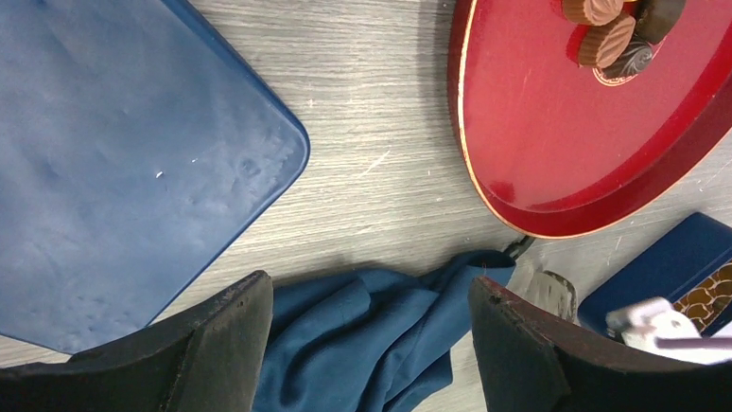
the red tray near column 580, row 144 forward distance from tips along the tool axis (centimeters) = 17.2
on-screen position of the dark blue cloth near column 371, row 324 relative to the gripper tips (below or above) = below
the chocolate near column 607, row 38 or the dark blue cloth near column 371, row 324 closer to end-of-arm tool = dark blue cloth
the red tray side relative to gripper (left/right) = right
